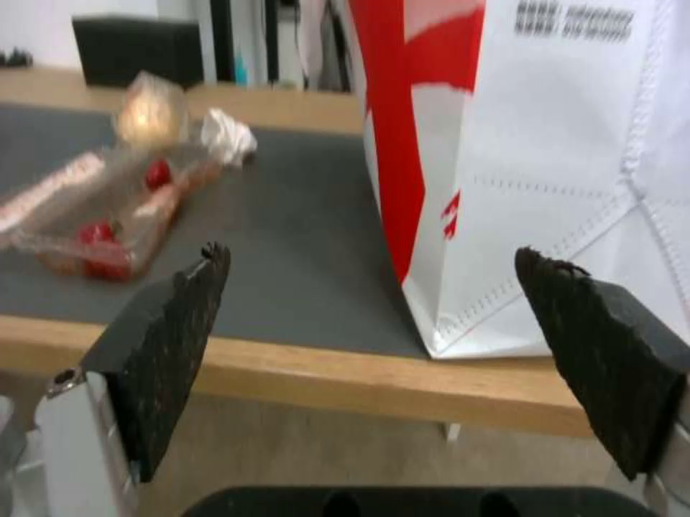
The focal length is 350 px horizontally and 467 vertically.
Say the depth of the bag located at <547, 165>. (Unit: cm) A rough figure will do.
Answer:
20
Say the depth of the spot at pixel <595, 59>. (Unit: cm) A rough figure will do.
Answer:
18
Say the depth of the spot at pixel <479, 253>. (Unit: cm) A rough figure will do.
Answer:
22
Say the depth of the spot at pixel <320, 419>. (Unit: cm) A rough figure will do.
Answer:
113
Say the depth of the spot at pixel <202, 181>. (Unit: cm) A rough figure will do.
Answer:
41
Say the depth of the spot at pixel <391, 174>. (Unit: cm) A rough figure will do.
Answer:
25
